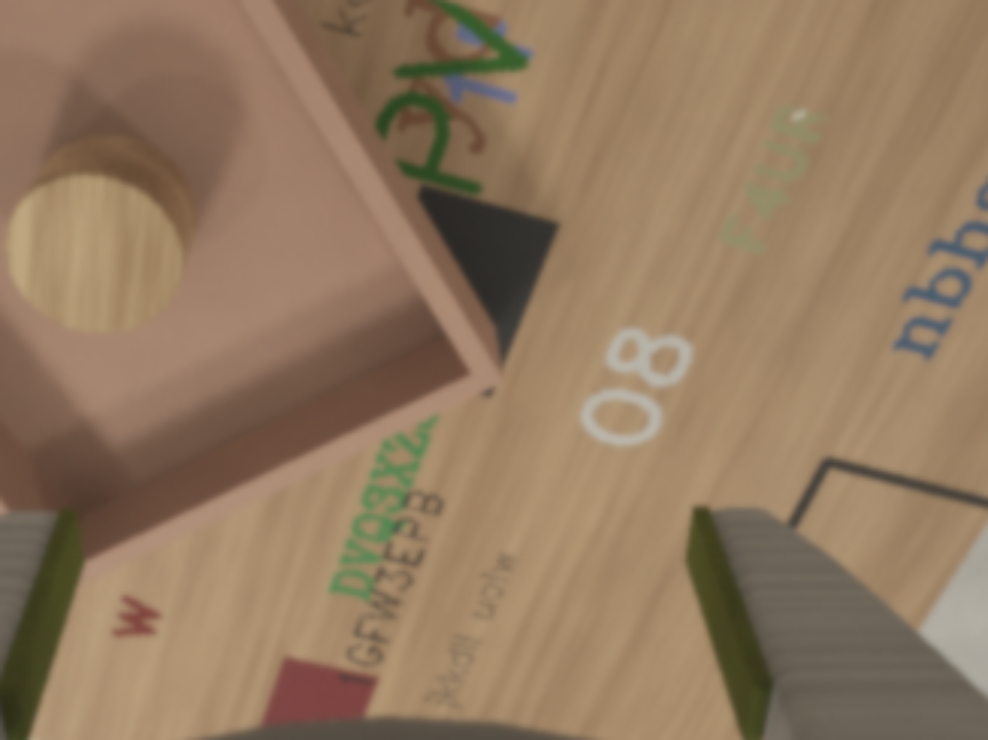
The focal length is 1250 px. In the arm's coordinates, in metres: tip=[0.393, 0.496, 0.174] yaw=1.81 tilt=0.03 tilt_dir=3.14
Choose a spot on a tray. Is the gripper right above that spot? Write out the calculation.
Tray: at (13, 55)
Spot straight below the gripper: (379, 130)
Offset right in the image ≈ -0.076 m
Offset up in the image ≈ 0.018 m
Image right, in the arm's axes = (cos(yaw), sin(yaw)) = (cos(1.81), sin(1.81)) = (-0.237, 0.972)
Image up, in the arm's axes = (-sin(yaw), cos(yaw)) = (-0.972, -0.237)
Move = offset right × image right + offset up × image up = -0.076 × (-0.237, 0.972) + 0.018 × (-0.972, -0.237) = (0.001, -0.078) m
New position = tip + move = (0.393, 0.496) + (0.001, -0.078) = (0.394, 0.418) m
Distance to move = √(0.001² + (-0.078)²) = 0.078 m
Lined up (within 0.02 m)? 0.078 ≥ 0.02, so no
